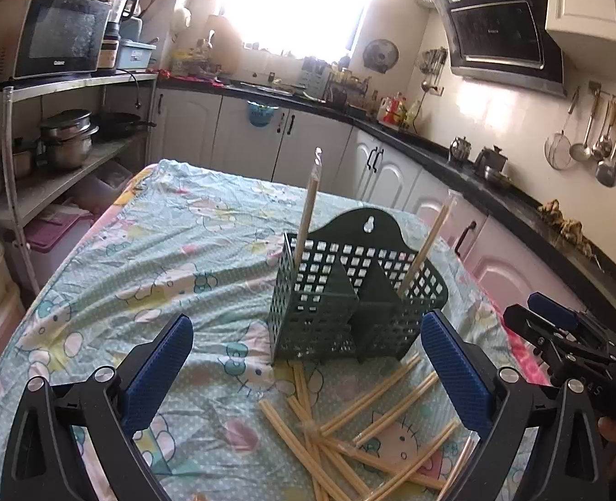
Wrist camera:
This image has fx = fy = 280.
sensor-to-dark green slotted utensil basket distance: 248 millimeters
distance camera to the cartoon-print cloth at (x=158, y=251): 370 millimeters
